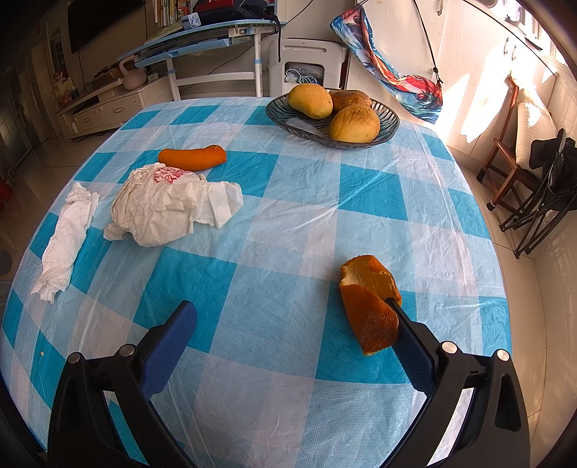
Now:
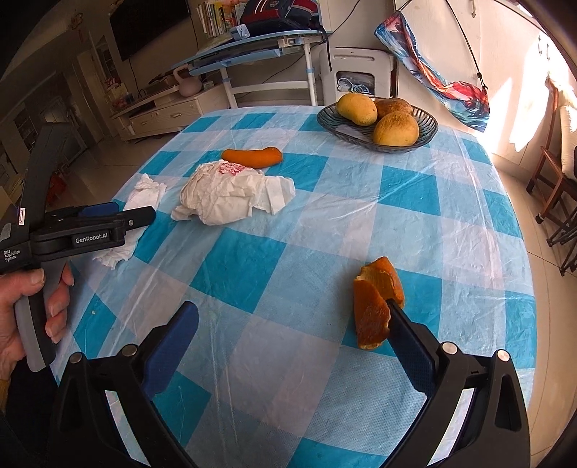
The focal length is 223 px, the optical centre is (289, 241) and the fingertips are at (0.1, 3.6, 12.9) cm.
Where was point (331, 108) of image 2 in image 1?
[281, 99]
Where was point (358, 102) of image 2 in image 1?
[312, 93]
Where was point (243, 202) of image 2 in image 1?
[183, 216]
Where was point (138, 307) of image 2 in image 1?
[84, 347]
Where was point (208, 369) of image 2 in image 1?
[173, 418]
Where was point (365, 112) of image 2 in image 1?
[319, 105]
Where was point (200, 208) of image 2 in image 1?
[134, 227]
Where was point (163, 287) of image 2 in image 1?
[106, 324]
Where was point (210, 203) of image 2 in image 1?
[145, 220]
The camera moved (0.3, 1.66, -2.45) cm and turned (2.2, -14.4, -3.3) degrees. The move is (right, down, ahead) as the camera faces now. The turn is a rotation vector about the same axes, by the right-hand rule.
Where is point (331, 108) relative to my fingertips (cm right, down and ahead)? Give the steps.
Match in image 1: (281, 99)
Lens distortion: too large to triangulate
Depth by eye: about 26.4 cm
Right of the camera: about 5.8 cm
Down from the camera: about -18.5 cm
From the fingertips = (right, down, depth) - fingertips = (5.8, -18.5, 26.4) - (0.1, 3.6, 12.9) = (5.7, -22.1, 13.5) cm
Would the fingertips close on that exact spot? no
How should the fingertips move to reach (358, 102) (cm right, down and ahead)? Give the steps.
Match in image 1: (312, 93)
Lens distortion: too large to triangulate
Depth by eye: about 23.0 cm
Right of the camera: about 8.7 cm
Down from the camera: about -17.6 cm
From the fingertips = (right, down, depth) - fingertips = (8.7, -17.6, 23.0) - (0.1, 3.6, 12.9) = (8.6, -21.2, 10.1) cm
Would the fingertips close on that exact spot? no
